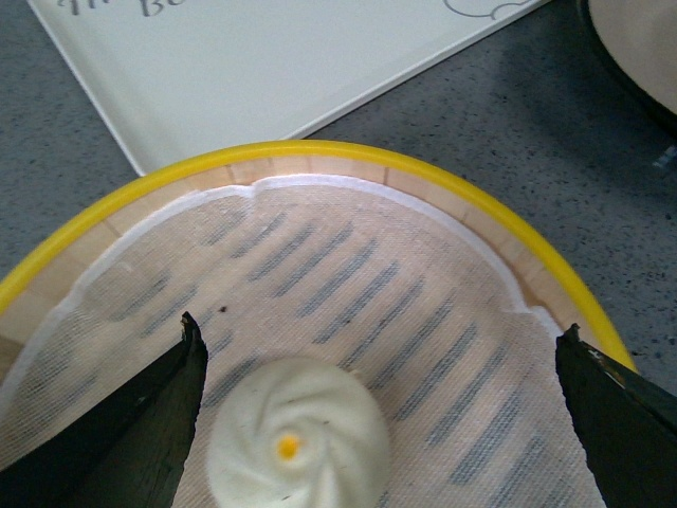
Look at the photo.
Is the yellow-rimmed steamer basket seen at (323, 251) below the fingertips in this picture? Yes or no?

No

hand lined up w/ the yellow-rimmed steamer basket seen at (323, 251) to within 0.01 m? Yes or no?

No

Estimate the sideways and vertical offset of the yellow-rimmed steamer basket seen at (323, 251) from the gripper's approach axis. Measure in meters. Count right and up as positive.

(-0.02, -0.02)

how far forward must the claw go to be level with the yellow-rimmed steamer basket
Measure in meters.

0.09

